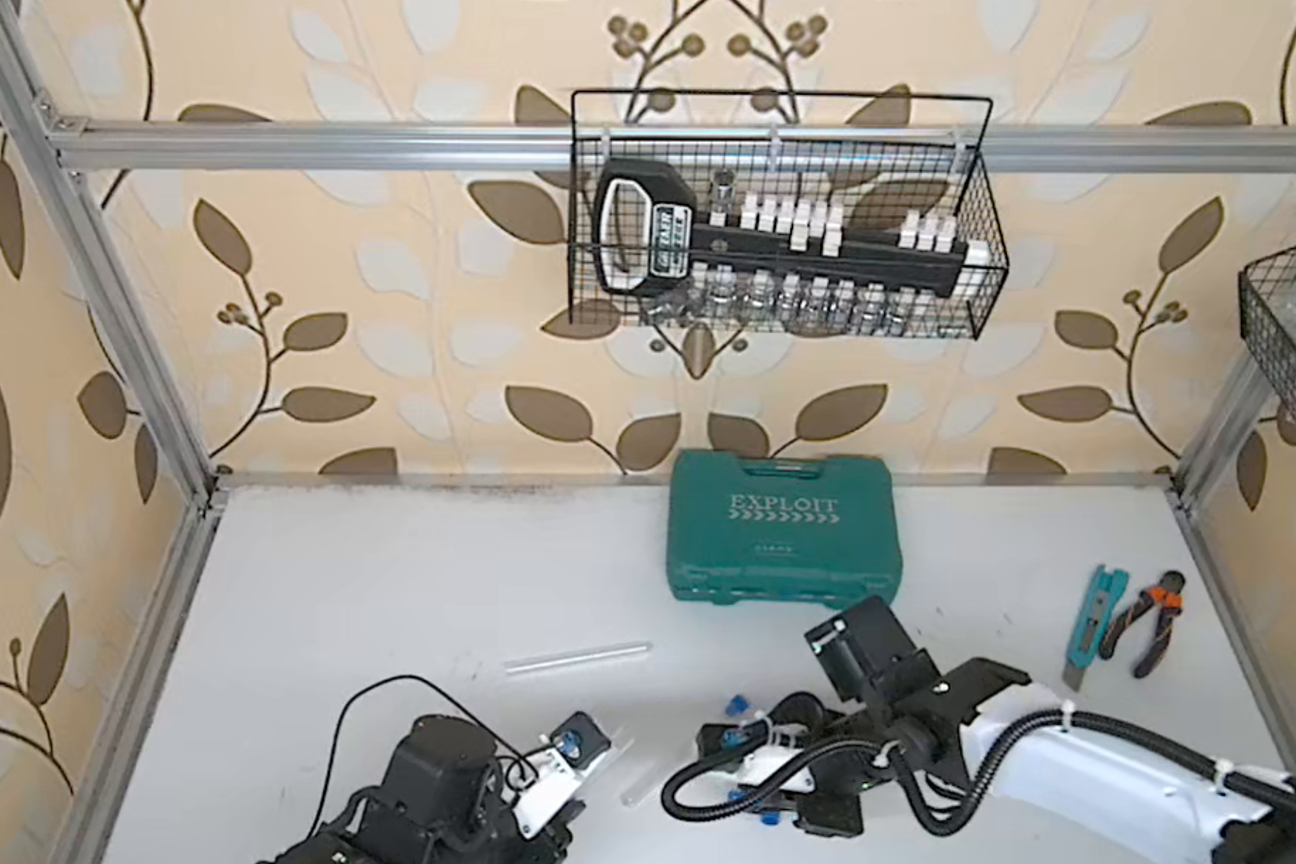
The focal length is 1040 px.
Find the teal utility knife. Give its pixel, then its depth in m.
(1106, 588), 1.117 m
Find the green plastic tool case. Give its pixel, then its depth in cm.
(842, 547), 111.0 cm
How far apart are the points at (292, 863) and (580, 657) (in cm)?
49.6
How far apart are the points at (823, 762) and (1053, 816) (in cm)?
21.0
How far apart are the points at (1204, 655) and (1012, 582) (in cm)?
20.2
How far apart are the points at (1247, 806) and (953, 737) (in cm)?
17.3
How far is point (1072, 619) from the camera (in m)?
1.106
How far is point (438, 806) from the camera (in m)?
0.644
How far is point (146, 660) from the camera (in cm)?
112.9
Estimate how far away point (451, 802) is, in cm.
65.2
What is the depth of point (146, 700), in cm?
106.9
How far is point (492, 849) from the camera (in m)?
0.714
